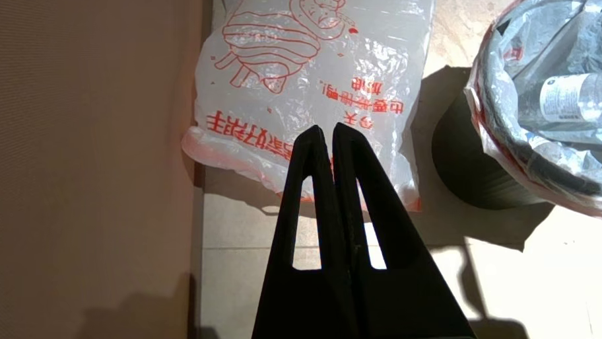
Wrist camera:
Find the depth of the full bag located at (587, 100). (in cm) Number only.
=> 57.6
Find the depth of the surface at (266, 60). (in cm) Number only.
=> 66.1
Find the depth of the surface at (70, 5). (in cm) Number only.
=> 29.1
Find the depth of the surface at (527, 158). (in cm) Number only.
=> 48.0
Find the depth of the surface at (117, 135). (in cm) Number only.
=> 37.9
